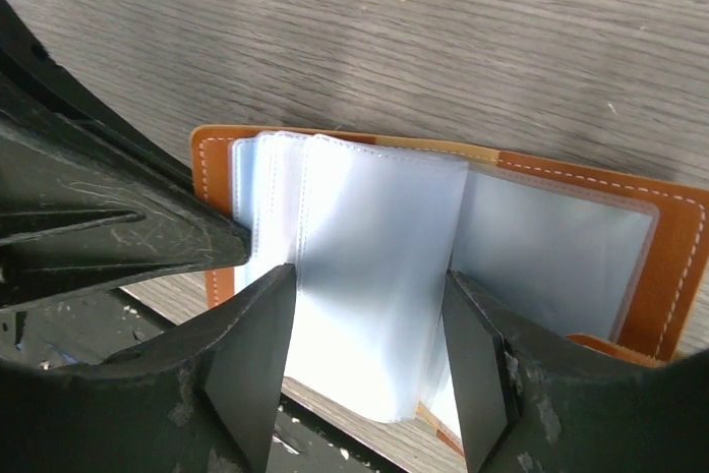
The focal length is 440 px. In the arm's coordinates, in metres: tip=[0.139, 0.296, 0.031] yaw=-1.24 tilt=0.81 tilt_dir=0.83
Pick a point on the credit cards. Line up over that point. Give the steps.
Credit cards: pixel (376, 218)
Going straight down, the gripper lands at: (364, 280)
Offset right in the image ~ 0.010 m
Offset up in the image ~ 0.023 m
Image right, in the arm's axes = (cos(yaw), sin(yaw)) = (cos(-1.24), sin(-1.24)) = (0.325, -0.946)
Image up, in the arm's axes = (-sin(yaw), cos(yaw)) = (0.946, 0.325)
Move = offset right * image right + offset up * image up = 0.010 * (0.325, -0.946) + 0.023 * (0.946, 0.325) = (0.025, -0.002) m
Target = tip + move = (0.139, 0.296) + (0.025, -0.002) = (0.164, 0.294) m
Distance to move = sqrt(0.025**2 + (-0.002)**2) = 0.025 m
Already lined up (within 0.02 m)? 0.025 >= 0.02, so no
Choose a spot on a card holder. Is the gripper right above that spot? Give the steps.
Card holder: pixel (688, 239)
Going straight down, the gripper lands at: (364, 280)
Offset right in the image ~ 0.089 m
Offset up in the image ~ 0.023 m
Image right, in the arm's axes = (cos(yaw), sin(yaw)) = (cos(-1.24), sin(-1.24)) = (0.325, -0.946)
Image up, in the arm's axes = (-sin(yaw), cos(yaw)) = (0.946, 0.325)
Move = offset right * image right + offset up * image up = 0.089 * (0.325, -0.946) + 0.023 * (0.946, 0.325) = (0.051, -0.077) m
Target = tip + move = (0.139, 0.296) + (0.051, -0.077) = (0.190, 0.219) m
Distance to move = sqrt(0.051**2 + (-0.077)**2) = 0.092 m
Lined up (within 0.02 m)? 0.092 >= 0.02, so no
